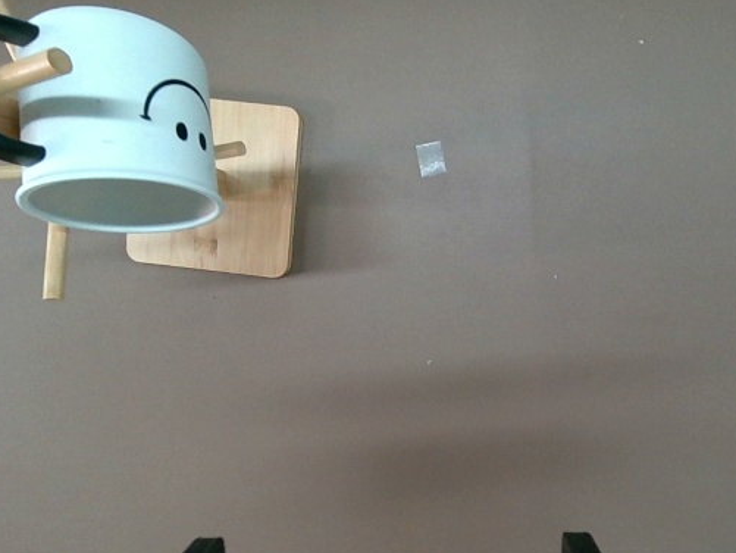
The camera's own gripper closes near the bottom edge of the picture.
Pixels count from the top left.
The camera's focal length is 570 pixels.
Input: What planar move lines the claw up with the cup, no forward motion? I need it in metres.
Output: 0.137 left, then 0.138 up
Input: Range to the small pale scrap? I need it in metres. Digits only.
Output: 0.537
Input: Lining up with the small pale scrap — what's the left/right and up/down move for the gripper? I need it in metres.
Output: 0.007 right, then 0.195 up
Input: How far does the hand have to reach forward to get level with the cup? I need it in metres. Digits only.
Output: 0.107
